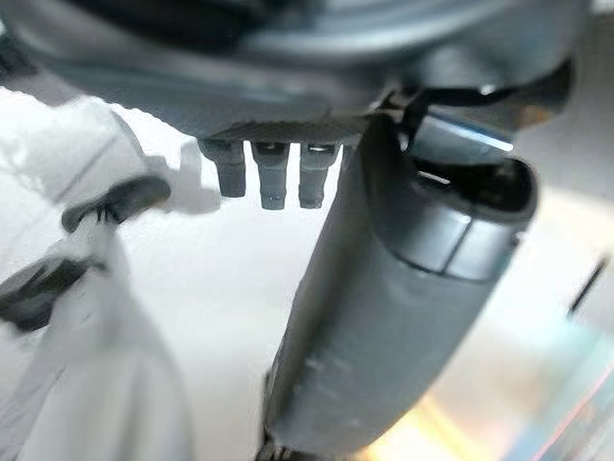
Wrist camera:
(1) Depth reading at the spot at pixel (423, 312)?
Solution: Approximately 5.1 centimetres.
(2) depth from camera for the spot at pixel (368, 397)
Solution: Approximately 6.7 centimetres.
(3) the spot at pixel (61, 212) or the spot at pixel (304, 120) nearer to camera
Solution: The spot at pixel (304, 120).
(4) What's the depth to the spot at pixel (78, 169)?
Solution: Approximately 60.3 centimetres.
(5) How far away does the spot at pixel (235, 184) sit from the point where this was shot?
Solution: Approximately 14.8 centimetres.
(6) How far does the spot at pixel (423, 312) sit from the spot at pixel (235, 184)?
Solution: Approximately 11.5 centimetres.
